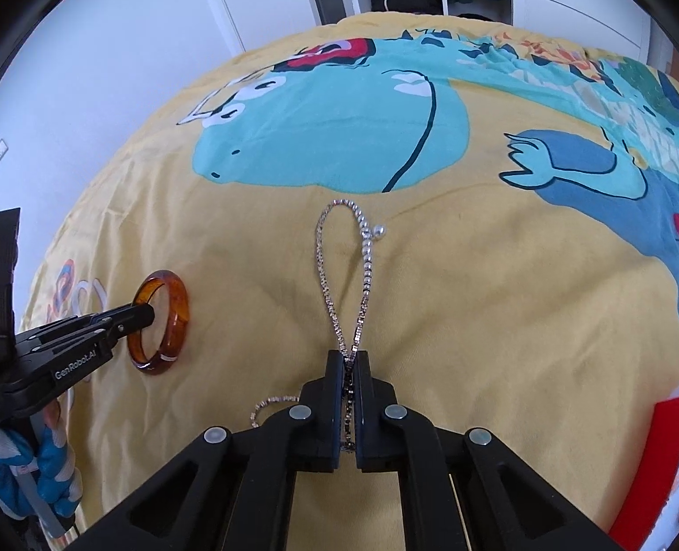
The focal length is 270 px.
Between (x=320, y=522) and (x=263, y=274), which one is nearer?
(x=320, y=522)

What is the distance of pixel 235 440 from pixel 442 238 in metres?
0.14

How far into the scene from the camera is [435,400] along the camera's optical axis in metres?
0.11

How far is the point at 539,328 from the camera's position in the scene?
10.9 cm

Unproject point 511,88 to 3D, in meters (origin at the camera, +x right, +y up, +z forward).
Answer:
(0.198, 0.224, 0.213)

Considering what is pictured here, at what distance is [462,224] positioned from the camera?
14.6 cm

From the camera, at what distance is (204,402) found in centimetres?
13.3

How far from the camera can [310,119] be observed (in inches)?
9.55

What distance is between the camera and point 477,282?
0.13m

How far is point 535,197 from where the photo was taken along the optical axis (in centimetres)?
14.2

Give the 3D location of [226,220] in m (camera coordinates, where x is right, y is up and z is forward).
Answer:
(-0.086, 0.042, 0.192)

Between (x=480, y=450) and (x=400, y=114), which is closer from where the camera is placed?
(x=480, y=450)

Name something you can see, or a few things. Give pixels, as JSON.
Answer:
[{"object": "floppy necklace", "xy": [341, 270]}]

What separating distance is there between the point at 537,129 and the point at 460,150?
9.9cm

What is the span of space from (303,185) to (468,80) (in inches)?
9.89

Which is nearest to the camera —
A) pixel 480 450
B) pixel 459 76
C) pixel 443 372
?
pixel 480 450

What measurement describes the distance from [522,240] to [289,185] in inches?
6.41

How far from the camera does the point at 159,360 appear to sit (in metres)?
0.15
